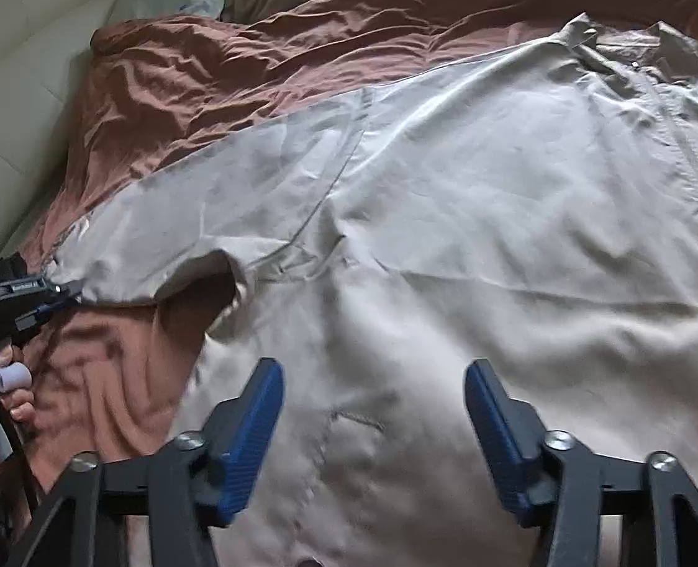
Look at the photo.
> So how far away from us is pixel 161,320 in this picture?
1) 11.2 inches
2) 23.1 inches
1)
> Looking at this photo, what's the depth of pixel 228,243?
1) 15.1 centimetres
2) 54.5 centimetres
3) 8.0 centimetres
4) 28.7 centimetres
4)
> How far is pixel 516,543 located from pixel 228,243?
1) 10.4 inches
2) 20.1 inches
1)
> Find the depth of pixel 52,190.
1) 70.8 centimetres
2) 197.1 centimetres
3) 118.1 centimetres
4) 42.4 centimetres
1)
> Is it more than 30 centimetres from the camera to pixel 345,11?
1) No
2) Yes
2)
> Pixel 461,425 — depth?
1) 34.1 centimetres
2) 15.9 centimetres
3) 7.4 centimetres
2)
